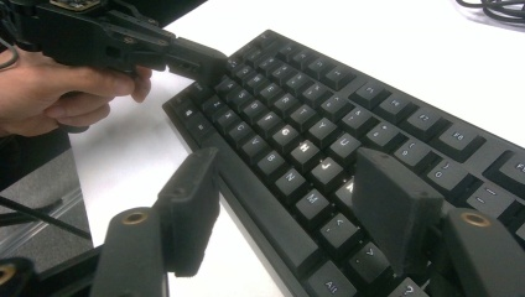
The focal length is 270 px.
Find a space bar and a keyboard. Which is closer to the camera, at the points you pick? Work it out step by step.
Space bar: pixel (296, 248), depth ≈ 13.0 cm
Keyboard: pixel (296, 109), depth ≈ 18.8 cm
Depths: 13.0 < 18.8
Closer: space bar
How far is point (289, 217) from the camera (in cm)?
14.2
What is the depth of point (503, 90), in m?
0.17
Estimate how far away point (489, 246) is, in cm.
5.5
